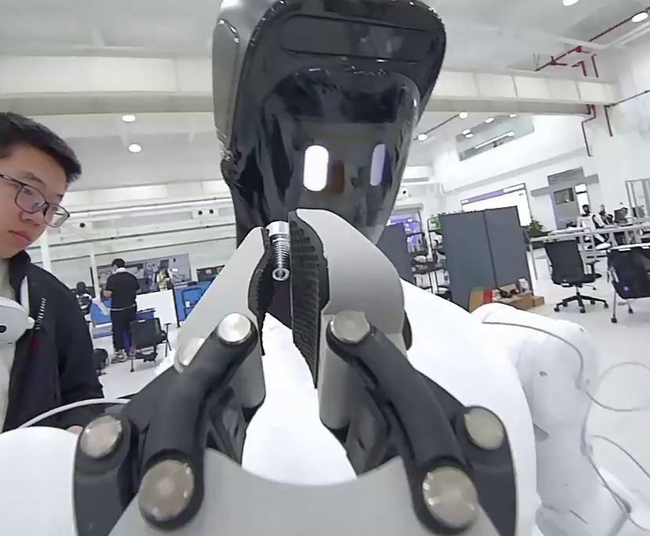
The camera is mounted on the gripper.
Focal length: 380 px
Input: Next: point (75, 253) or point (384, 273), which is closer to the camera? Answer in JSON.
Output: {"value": "point (384, 273)"}
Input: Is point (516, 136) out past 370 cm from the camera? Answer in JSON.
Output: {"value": true}
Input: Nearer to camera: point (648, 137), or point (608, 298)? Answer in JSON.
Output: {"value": "point (608, 298)"}
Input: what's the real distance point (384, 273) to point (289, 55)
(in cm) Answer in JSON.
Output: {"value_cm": 17}
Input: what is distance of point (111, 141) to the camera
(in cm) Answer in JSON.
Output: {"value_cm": 549}
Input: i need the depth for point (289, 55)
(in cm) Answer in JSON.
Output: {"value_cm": 21}
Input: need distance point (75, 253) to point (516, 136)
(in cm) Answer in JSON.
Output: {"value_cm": 725}
